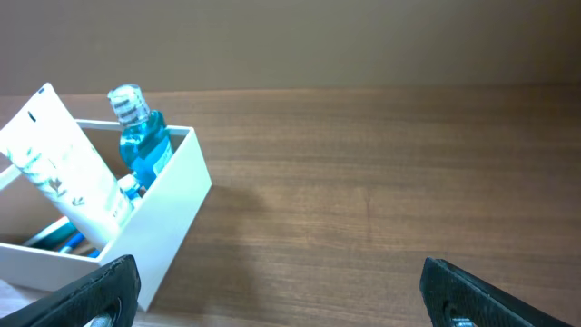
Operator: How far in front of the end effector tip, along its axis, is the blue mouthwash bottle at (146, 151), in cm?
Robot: Approx. 21.7 centimetres.
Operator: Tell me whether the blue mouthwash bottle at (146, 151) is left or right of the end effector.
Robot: Hmm, left.
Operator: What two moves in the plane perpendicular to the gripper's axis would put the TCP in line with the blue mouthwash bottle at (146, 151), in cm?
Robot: Shift 15.2 centimetres to the left and 4.8 centimetres down.
